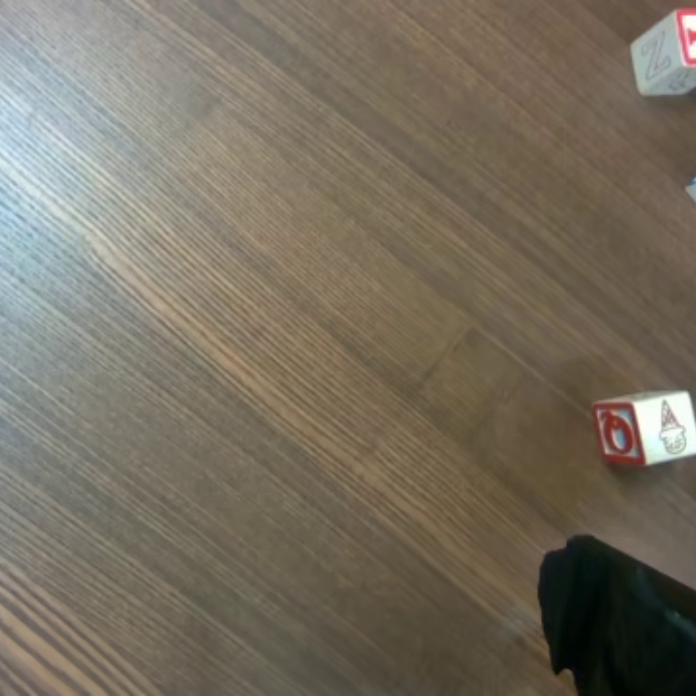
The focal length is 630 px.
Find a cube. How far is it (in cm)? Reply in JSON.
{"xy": [646, 422], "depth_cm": 28.5}
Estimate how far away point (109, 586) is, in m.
0.270
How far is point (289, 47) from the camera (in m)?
0.310
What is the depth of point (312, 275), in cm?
29.9
